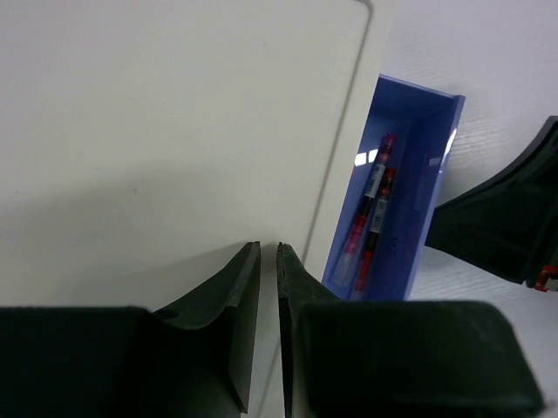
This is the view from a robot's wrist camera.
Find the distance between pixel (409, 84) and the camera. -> 23.9 centimetres
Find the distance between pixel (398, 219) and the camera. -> 28.4 centimetres
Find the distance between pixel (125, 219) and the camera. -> 14.4 centimetres
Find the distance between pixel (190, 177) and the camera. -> 14.6 centimetres
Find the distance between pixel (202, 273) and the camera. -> 14.8 centimetres
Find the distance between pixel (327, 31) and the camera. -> 14.4 centimetres
